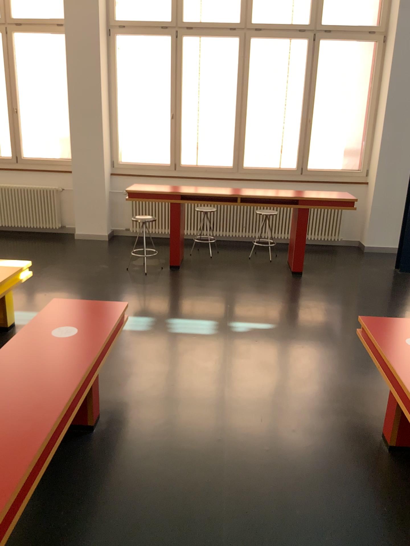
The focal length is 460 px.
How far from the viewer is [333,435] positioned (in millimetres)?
2486

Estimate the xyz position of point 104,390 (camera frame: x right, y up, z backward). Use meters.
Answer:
(-0.61, -0.75, -2.80)

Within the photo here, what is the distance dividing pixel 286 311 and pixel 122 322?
5.81ft

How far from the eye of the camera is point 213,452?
2326 mm

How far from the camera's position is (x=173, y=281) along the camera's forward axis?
4.84 meters

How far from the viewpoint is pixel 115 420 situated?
2.53 metres

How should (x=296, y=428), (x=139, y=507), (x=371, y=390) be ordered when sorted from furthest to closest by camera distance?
(x=371, y=390) → (x=296, y=428) → (x=139, y=507)

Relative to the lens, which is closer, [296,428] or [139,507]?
[139,507]

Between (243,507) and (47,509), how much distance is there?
2.75 feet

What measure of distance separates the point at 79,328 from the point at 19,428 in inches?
35.4

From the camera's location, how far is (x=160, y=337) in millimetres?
3557

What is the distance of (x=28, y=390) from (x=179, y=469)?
2.65ft

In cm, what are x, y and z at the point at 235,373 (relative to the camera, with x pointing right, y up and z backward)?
(21, -72, -308)

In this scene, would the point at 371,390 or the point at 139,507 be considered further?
the point at 371,390

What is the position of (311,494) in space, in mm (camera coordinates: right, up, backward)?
(489, -1037, -2082)

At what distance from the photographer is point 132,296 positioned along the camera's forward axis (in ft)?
14.4

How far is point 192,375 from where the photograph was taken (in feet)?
9.96

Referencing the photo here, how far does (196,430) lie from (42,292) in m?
2.61

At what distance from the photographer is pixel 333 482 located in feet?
7.09

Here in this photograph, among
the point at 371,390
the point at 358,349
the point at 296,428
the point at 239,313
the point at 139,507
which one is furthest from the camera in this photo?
the point at 239,313

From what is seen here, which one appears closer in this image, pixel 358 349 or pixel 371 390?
pixel 371 390

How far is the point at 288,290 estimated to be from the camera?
4641mm

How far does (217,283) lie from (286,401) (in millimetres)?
2145
